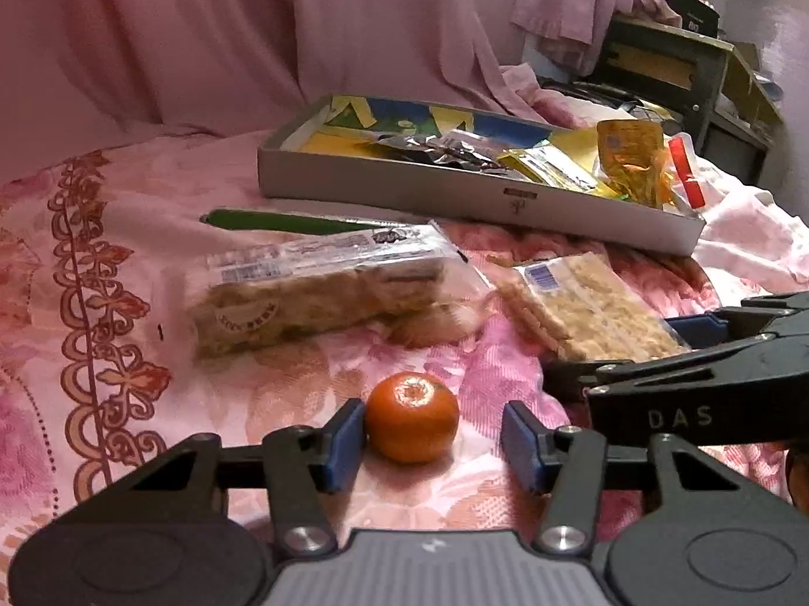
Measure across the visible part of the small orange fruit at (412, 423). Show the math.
Real size ≈ 3.2 cm
Opposite edges: (412, 372), (412, 463)
Apparent size = 463 − 372 = 91 px
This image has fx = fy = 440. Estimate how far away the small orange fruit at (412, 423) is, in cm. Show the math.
Distance from the camera = focal length × real size ÷ apparent size = 440 × 3.2 ÷ 91 = 15.5 cm
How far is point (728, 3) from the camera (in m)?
1.27
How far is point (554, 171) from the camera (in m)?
0.33
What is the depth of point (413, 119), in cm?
47.7
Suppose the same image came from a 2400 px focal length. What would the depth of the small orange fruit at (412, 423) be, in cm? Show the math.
Distance from the camera = focal length × real size ÷ apparent size = 2400 × 3.2 ÷ 91 = 84.4 cm
